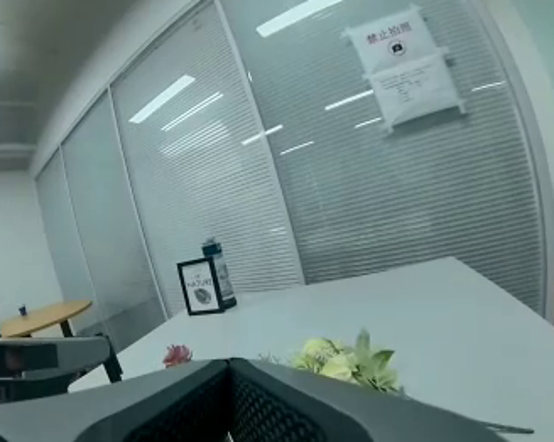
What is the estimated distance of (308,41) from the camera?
1062 mm

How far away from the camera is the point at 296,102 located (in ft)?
3.715

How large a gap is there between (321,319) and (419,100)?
2.995ft

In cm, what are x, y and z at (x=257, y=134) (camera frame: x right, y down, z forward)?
(-8.8, -42.7, 122.3)

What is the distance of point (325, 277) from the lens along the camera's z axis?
1191 mm

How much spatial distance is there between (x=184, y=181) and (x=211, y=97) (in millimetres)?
512

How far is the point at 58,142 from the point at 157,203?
179.5 centimetres

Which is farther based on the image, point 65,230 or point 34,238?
point 34,238

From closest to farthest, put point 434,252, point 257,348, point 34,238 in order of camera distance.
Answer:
point 257,348 → point 434,252 → point 34,238

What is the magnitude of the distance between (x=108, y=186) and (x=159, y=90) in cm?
91.4

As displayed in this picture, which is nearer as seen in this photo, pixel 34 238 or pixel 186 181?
pixel 186 181

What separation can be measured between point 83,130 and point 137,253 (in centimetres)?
132.7

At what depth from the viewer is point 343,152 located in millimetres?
1088

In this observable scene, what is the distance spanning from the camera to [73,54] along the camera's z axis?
182.5 centimetres

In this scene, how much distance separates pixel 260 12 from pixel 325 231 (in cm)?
115.1

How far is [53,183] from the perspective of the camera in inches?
91.02

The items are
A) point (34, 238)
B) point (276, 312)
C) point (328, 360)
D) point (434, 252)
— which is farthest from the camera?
point (34, 238)

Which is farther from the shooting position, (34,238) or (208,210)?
(34,238)

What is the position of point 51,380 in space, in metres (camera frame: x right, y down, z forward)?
(-0.169, 0.124, 0.128)

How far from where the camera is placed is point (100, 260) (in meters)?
2.021

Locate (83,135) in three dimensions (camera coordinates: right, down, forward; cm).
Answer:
(-174.9, -82.6, 189.4)

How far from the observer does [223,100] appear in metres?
1.269

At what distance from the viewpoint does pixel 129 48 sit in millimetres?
1516
